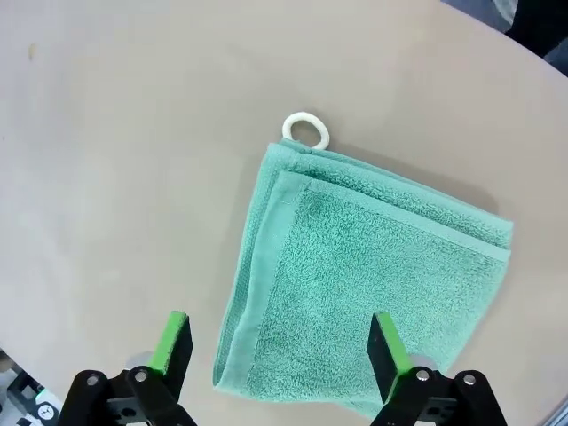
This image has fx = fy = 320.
[request] Is the spot at (469, 339) less than 10 cm from the camera? Write 1 for yes and 0 for no.
[reply] 0
[request] Which of the spot at (406, 37) and the spot at (76, 204) is the camera farther from?
[reply] The spot at (76, 204) sits farther back.
[request] How far is the spot at (369, 106) from where the picture was taken?
[reply] About 18.1 cm.
[request] the depth at the spot at (311, 214)?
[reply] The camera is 19.4 cm from the spot at (311, 214).
